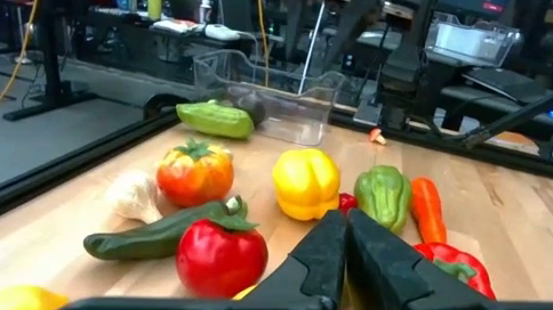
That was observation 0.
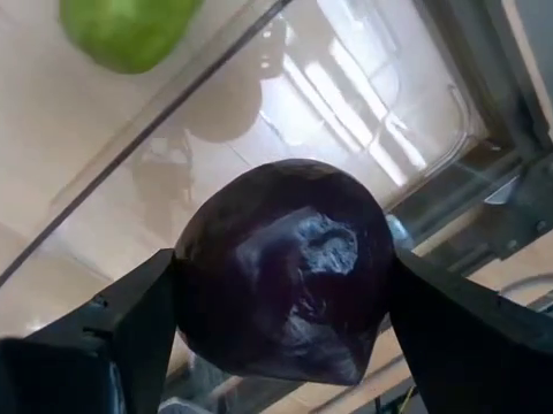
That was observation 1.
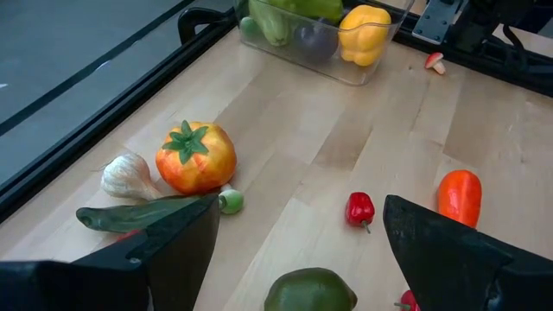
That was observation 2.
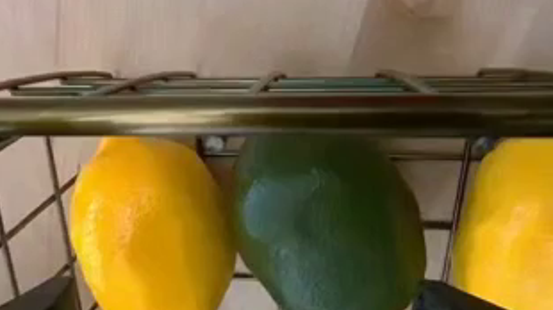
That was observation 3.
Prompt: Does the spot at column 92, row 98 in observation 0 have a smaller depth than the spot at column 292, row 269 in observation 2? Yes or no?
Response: No

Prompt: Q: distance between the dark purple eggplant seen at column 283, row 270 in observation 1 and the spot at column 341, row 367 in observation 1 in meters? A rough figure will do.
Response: 0.03

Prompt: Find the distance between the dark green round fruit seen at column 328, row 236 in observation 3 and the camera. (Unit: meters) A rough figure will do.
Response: 0.16

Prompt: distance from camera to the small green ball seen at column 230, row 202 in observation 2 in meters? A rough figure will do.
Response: 0.29

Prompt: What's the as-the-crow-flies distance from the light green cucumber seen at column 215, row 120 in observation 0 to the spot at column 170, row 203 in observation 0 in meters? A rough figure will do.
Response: 0.22

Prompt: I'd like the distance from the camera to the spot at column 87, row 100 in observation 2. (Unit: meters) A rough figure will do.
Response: 1.50

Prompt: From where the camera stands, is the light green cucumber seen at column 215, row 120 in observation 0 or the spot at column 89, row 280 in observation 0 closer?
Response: spot at column 89, row 280 in observation 0

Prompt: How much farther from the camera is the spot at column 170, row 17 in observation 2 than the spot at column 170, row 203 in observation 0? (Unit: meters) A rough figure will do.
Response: 1.56

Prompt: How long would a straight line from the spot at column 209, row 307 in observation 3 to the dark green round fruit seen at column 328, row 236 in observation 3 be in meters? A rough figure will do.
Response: 0.05

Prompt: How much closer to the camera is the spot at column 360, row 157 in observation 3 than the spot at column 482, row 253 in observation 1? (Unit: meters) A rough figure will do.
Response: 0.11

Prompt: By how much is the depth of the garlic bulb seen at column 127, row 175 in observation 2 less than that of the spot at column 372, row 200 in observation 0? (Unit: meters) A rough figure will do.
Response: 0.14

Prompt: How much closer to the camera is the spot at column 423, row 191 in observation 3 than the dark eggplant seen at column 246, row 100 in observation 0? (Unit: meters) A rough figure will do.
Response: 0.43

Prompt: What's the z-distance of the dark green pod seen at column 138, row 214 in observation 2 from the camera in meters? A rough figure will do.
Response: 0.27

